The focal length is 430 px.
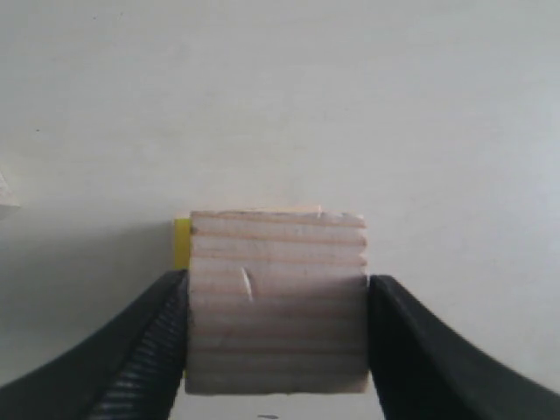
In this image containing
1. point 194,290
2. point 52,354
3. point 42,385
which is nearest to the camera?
point 42,385

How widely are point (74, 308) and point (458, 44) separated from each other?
13.37 inches

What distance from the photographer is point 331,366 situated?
74 millimetres

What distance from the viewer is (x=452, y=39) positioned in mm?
339

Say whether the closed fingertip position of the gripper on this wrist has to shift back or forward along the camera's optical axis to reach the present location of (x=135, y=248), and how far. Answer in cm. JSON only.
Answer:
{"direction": "forward", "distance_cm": 17.6}

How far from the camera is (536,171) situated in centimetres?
33.9

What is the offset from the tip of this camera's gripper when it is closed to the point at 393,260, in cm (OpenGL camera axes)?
(8.3, -2.0, -19.9)

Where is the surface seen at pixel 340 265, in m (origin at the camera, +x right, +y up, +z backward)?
(0.016, -0.019, -0.111)

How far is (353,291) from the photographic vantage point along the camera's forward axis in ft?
0.36

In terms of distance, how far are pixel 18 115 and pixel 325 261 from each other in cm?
26.9

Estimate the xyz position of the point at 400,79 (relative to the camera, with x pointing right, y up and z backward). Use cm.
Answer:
(9.3, 8.5, -33.1)

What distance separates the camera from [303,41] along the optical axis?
324 mm

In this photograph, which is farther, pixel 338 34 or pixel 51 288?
pixel 338 34

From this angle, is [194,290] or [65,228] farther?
[65,228]

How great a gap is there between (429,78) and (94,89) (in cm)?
24.7

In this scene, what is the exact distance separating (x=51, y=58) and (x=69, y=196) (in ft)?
0.32

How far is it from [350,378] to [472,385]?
1.9 cm

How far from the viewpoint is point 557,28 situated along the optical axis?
1.156 feet

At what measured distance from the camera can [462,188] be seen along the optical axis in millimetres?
330

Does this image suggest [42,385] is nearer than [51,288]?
Yes

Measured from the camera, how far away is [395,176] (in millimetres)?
324

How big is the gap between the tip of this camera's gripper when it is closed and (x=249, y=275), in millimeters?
17

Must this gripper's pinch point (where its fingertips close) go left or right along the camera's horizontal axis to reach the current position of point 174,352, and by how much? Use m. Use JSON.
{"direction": "left", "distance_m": 0.025}

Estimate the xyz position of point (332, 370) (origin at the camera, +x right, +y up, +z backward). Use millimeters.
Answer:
(9, -30, -72)

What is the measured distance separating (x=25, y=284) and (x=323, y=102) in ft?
0.78

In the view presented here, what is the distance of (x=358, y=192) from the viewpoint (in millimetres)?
319

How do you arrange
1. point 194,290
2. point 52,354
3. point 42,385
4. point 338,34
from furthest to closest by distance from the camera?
point 338,34, point 52,354, point 194,290, point 42,385
